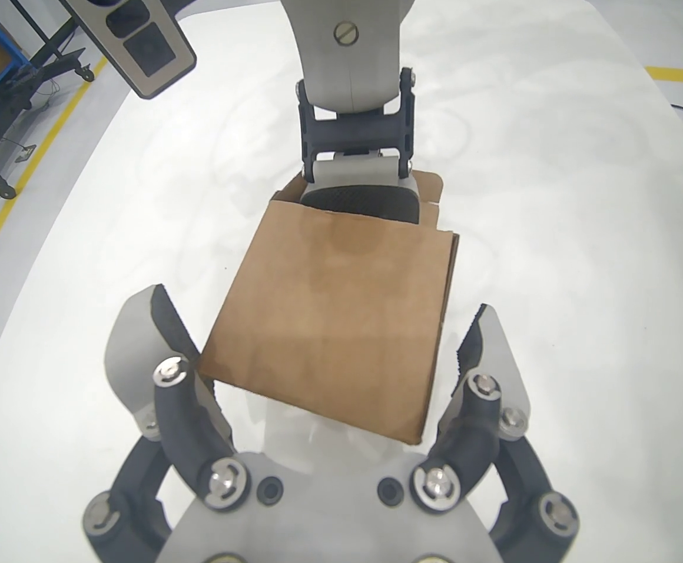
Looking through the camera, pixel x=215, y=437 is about 6.7 centimetres away.
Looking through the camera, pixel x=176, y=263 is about 21.6 centimetres away.
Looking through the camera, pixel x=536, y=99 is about 26.5 centimetres away.
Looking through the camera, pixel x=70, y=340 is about 19.5 centimetres away.
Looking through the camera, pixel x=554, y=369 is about 16.0 centimetres away.
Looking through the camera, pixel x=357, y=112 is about 12.4 centimetres away.
